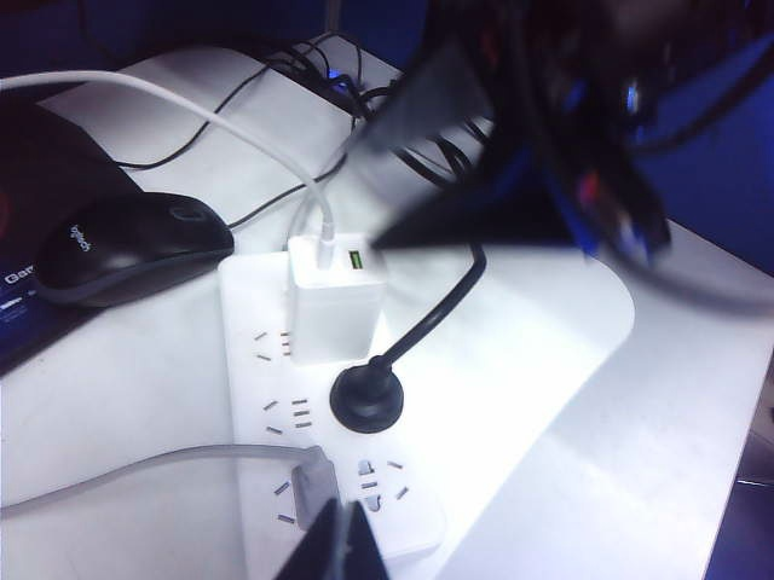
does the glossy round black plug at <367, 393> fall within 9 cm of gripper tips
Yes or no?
No.
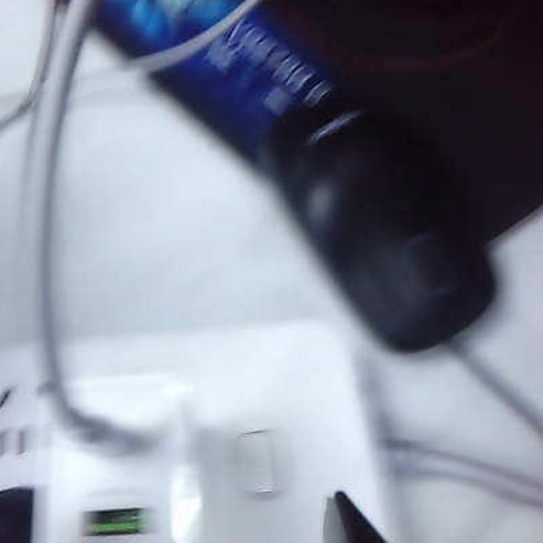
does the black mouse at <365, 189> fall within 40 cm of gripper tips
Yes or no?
Yes.
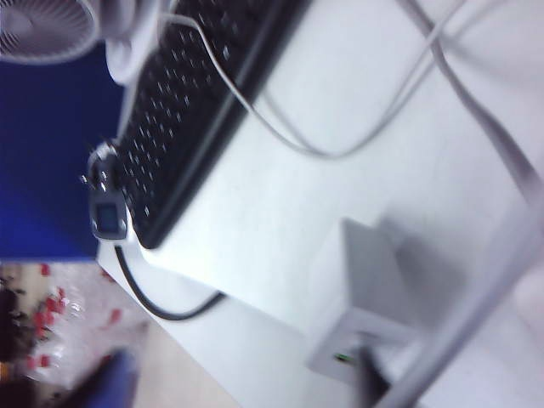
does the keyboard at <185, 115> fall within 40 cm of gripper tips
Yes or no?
Yes.
